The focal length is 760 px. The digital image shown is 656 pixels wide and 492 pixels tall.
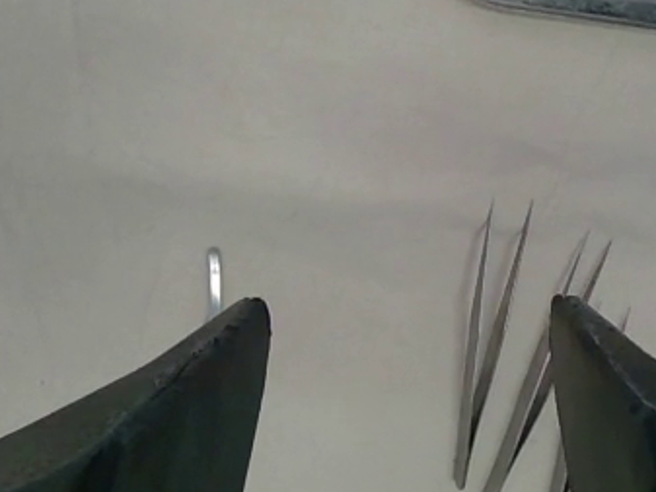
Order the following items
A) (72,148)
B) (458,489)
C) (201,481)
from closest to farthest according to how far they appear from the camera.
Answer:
(201,481)
(72,148)
(458,489)

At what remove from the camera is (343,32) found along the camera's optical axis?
0.279 meters

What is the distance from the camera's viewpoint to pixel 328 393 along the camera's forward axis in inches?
12.65

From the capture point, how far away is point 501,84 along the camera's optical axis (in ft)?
0.957

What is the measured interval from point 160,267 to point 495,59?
0.494 feet

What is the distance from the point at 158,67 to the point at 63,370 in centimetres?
11.9

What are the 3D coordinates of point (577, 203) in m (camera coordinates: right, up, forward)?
(0.105, 0.018, 0.310)

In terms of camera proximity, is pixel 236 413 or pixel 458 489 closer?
pixel 236 413

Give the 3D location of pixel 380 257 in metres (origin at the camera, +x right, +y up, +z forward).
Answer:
(0.022, -0.004, 0.307)

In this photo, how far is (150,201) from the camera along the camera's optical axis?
11.43 inches

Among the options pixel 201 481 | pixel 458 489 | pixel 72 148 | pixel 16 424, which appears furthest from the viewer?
pixel 458 489

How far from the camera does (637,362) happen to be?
0.103 m

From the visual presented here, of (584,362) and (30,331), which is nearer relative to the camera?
(584,362)

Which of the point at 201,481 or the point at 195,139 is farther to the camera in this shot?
the point at 195,139

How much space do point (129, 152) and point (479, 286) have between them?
0.146 m

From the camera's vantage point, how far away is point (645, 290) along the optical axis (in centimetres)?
32.6

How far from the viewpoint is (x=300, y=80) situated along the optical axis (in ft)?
0.928

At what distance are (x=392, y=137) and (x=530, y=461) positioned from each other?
0.164 metres

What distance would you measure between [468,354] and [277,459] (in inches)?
3.53

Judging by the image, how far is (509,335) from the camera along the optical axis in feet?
1.062

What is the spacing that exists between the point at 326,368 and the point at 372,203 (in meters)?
0.071

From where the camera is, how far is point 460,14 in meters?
0.282

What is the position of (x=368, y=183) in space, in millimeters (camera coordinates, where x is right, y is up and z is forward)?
(16, 24, 298)
